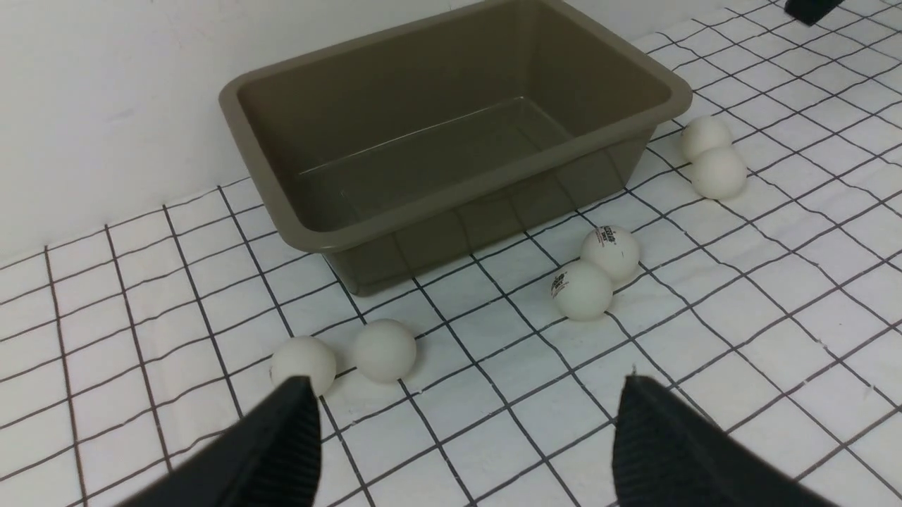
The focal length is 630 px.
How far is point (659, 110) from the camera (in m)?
0.42
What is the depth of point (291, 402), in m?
0.10
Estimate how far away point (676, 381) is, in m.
0.39
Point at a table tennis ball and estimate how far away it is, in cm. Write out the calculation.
Pixel: (581, 286)
Endpoints: (560, 270), (603, 313)
Size in the image = √((603 - 560)² + (313 - 270)²) = 61 px
True size ≈ 3.9 cm
Depth = focal length · true size / size in the image = 630 · 3.9 / 61 = 40.3 cm
